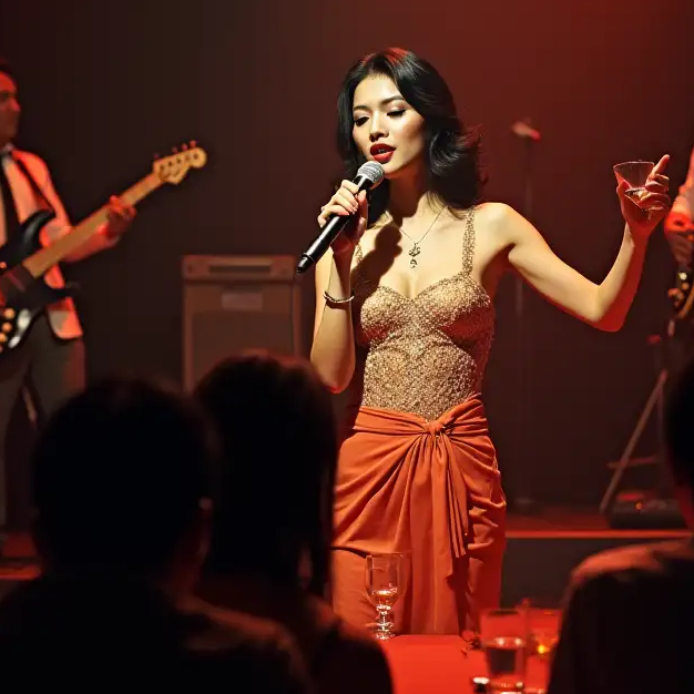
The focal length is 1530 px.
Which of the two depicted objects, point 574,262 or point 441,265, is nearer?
point 441,265

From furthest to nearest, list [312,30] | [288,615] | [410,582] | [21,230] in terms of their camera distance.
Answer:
[312,30] > [21,230] > [410,582] > [288,615]

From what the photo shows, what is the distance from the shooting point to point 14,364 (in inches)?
230

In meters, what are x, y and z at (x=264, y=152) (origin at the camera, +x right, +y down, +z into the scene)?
(-0.38, -0.89, 6.97)

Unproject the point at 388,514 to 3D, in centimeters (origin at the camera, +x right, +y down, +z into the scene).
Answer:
(8, 33, 308)

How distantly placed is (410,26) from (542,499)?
224 centimetres

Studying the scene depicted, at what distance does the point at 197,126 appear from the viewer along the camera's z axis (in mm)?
6946

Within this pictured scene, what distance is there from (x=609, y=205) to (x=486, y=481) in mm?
4061

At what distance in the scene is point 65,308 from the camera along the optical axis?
19.5 feet

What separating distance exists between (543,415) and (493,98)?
4.81ft

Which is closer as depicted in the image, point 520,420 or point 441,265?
point 441,265

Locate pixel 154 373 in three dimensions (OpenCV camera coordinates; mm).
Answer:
(-194, 26, 1555)

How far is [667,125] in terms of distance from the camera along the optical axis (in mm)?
6944

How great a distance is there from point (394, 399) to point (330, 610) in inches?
59.3

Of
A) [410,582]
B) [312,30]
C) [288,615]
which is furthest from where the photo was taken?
[312,30]

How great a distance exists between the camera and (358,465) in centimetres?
313

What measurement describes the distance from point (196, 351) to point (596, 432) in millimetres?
1945

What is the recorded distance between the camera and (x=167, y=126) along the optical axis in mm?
6921

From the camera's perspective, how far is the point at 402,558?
8.25ft

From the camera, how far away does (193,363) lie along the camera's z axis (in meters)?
6.31

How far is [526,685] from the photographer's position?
211cm

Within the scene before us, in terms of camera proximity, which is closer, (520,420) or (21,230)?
(21,230)

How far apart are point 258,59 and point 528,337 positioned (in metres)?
1.77
